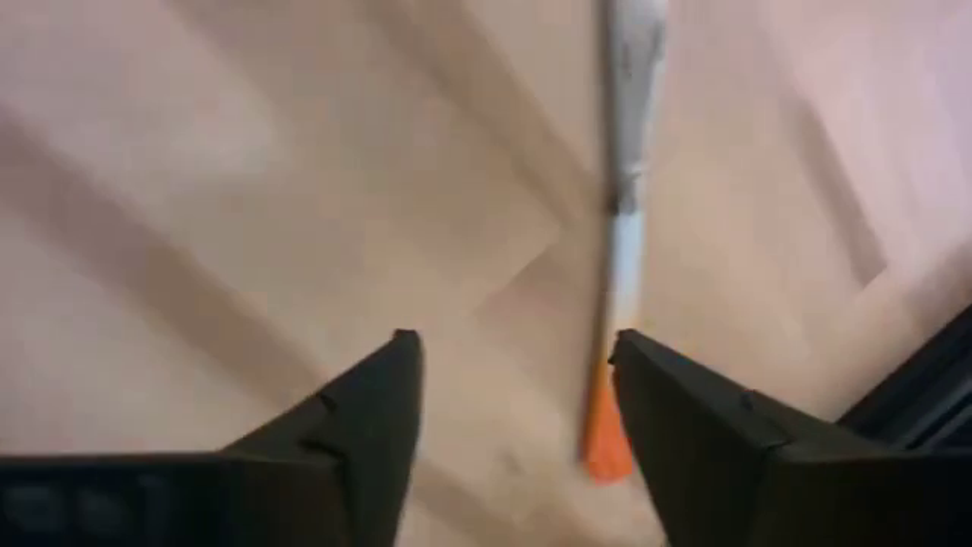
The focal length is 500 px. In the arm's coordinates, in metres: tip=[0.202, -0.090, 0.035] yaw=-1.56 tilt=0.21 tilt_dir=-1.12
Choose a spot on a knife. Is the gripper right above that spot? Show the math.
Knife: pixel (617, 281)
Spot straight below the gripper: (485, 287)
Error right in the picture ≈ 0.046 m
Error up in the picture ≈ 0.000 m
Picture right, in the arm's axes = (cos(yaw), sin(yaw)) = (cos(-1.56), sin(-1.56)) = (0.011, -1.000)
Picture up, in the arm's axes = (-sin(yaw), cos(yaw)) = (1.000, 0.011)
Move = error right × picture right + error up × picture up = 0.046 × (0.011, -1.000) + 0.000 × (1.000, 0.011) = (0.001, -0.046) m
Goal = tip + move = (0.202, -0.090) + (0.001, -0.046) = (0.203, -0.136) m
Length of the move = √(0.001² + (-0.046)²) = 0.046 m
Lined up (within 0.02 m)? 0.046 ≥ 0.02, so no
